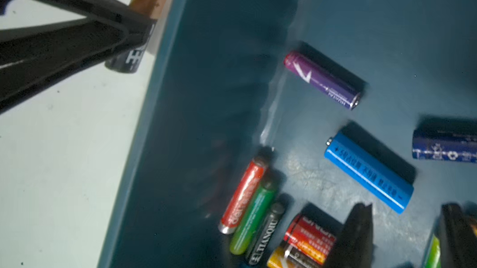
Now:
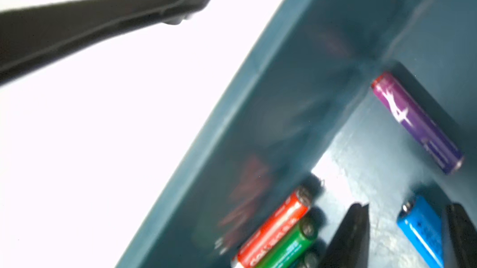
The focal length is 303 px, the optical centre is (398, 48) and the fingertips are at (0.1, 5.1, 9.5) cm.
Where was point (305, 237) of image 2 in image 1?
[267, 190]
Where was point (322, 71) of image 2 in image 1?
[233, 61]
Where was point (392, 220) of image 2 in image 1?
[324, 156]
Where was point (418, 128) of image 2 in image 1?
[322, 82]
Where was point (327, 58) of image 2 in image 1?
[233, 51]
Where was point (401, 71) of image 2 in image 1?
[305, 46]
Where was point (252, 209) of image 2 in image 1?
[221, 179]
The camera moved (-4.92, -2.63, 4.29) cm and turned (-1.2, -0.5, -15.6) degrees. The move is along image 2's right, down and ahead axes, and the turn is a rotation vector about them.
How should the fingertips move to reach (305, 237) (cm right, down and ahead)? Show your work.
Match in image 1: (267, 190)
Lens distortion: small
With the camera's turn undone = (267, 190) rotated by (1.2, 0.5, 15.6) degrees = (239, 142)
Parallax in y = 142 - 237 = -95 px
Pixels from centre = 142 - 48 = 94 px
Depth = (focal length * move down - pixels from centre * move ahead) / parallax = (303 * (-2.63) - 94 * 4.29) / (-95) = (-796.89 - 403.26) / (-95) = -1200.15 / (-95) = 12.6 cm
Right of the camera ≈ -3.9 cm
Down from the camera ≈ 7.4 cm
Offset = (right, down, depth) - fingertips = (-3.9, 7.4, 12.6) - (0.1, 5.1, 9.5) = (-4.0, 2.3, 3.1) cm
If I closed now, would that point be between the fingertips? no
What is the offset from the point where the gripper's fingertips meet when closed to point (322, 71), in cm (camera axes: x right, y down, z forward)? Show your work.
Match in image 1: (233, 61)
Lens distortion: small
With the camera's turn undone = (233, 61) rotated by (1.2, 0.5, 15.6) degrees = (240, 10)
Parallax in x = 240 - 322 = -82 px
Pixels from centre = 240 - 398 = -158 px
Depth = (focal length * move right - pixels from centre * move ahead) / parallax = (303 * (-4.92) - (-158) * 4.29) / (-82) = (-1490.76 - (-677.82)) / (-82) = -812.94 / (-82) = 9.9 cm
Right of the camera = (x - centre x) * depth / focal length = (322 - 398) * 9.9 / 303 = -2.5 cm
Down from the camera = (y - centre y) * depth / focal length = (71 - 48) * 9.9 / 303 = 0.8 cm
Offset = (right, down, depth) - fingertips = (-2.5, 0.8, 9.9) - (0.1, 5.1, 9.5) = (-2.6, -4.3, 0.4) cm
If I closed now, would that point be between the fingertips? no
